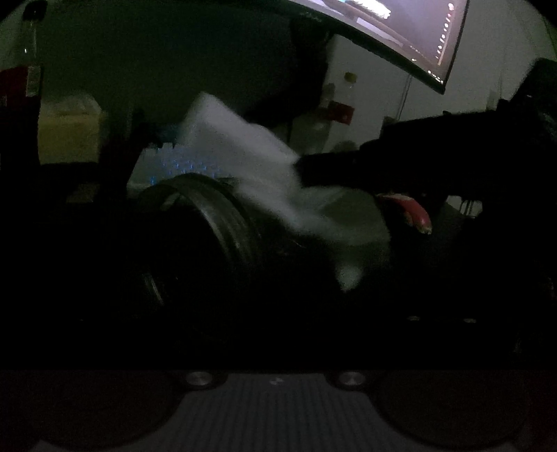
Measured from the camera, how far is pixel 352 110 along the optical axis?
21.20 inches

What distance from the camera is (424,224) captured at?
37.4 cm

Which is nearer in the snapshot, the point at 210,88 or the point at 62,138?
the point at 62,138

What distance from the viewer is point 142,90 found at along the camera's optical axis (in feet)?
1.379

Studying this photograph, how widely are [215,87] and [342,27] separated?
1.009 ft

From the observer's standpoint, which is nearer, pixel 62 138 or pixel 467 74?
pixel 62 138

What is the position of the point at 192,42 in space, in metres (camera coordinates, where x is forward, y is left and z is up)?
(0.396, 0.163, 0.396)

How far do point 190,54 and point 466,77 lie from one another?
95.1 centimetres

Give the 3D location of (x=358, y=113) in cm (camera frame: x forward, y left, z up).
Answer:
(61.8, -23.1, 33.9)

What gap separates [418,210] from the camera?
1.265ft

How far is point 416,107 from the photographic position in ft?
2.130

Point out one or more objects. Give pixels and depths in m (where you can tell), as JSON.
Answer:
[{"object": "curved monitor", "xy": [400, 31]}, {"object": "dark round container", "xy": [216, 222]}, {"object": "yellow box", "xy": [70, 136], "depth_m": 0.282}, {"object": "white tissue", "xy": [243, 153]}]

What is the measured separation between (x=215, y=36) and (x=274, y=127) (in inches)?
9.94

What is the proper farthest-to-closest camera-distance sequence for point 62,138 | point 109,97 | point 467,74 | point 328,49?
point 467,74 → point 328,49 → point 109,97 → point 62,138

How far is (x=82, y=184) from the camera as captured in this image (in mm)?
264

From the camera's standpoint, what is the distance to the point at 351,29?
9.97 inches

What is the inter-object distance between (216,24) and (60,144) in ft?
1.235

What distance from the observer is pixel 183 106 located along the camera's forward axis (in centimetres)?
47.1
